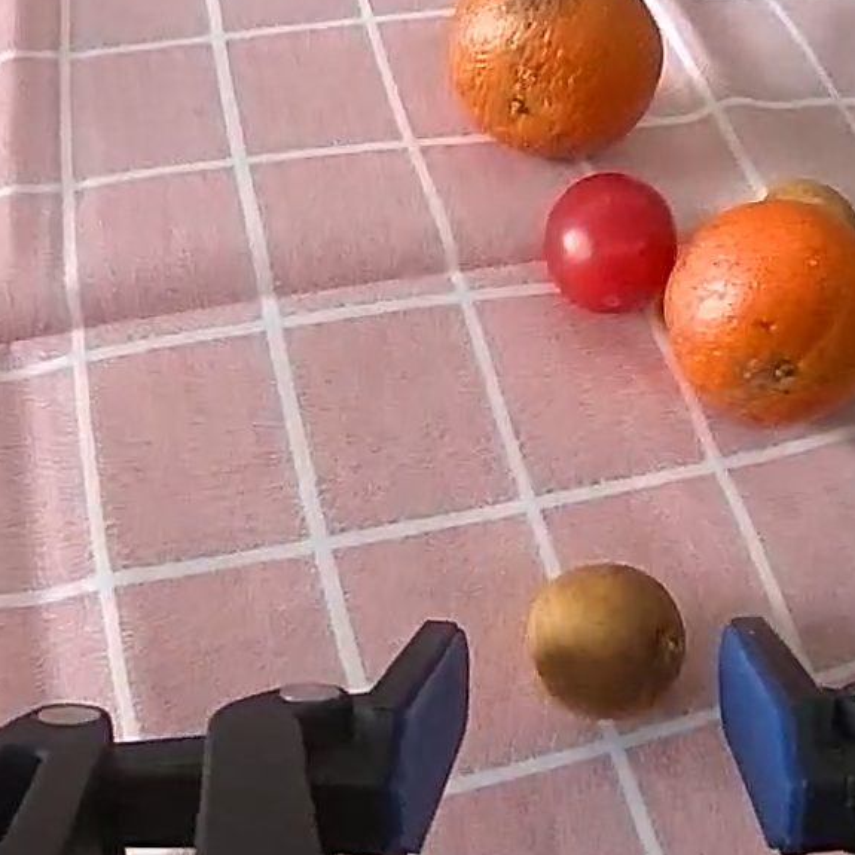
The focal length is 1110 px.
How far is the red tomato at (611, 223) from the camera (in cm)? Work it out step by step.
Physical size ≈ 2.9 cm
Opposite edges: (611, 171), (611, 314)
Apparent size = 314 − 171 = 143 px
Depth = focal length × physical size ÷ apparent size = 1110 × 2.9 ÷ 143 = 22.5 cm
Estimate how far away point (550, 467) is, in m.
0.207
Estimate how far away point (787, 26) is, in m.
0.299
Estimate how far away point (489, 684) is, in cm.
18.2
